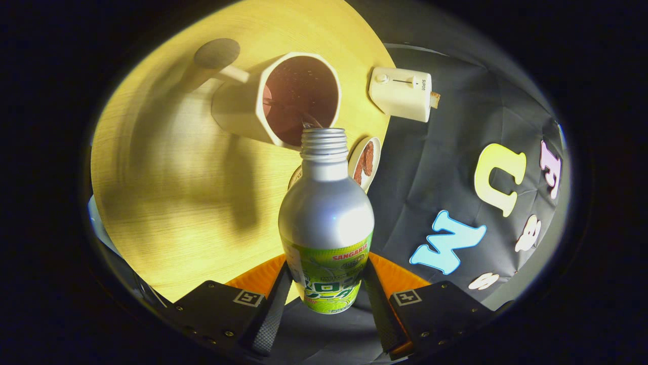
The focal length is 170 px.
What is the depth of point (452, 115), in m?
0.495
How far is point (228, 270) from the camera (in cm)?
19.9
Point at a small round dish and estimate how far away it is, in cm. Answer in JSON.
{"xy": [354, 160], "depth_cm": 36.8}
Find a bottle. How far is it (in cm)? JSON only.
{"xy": [325, 211], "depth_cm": 8.3}
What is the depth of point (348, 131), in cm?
35.6
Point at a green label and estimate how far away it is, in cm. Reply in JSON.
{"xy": [325, 269], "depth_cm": 9.1}
